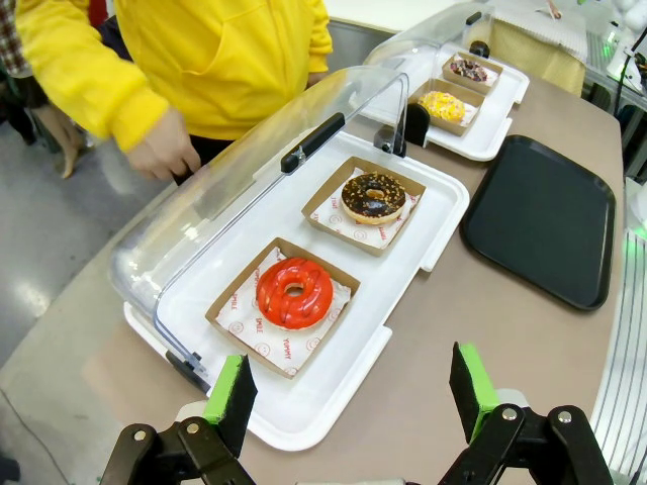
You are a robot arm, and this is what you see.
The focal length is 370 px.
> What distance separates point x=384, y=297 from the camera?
45.1 cm.
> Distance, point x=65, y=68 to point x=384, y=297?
50.9 cm.
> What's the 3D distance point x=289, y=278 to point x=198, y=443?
34.1 cm.
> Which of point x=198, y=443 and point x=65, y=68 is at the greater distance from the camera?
Point x=65, y=68.
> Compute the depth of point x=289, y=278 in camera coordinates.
43.0 cm.
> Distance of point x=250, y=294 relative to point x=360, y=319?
14.0 cm.
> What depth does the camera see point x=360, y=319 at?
43.5 cm.
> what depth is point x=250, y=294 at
45.0 cm.
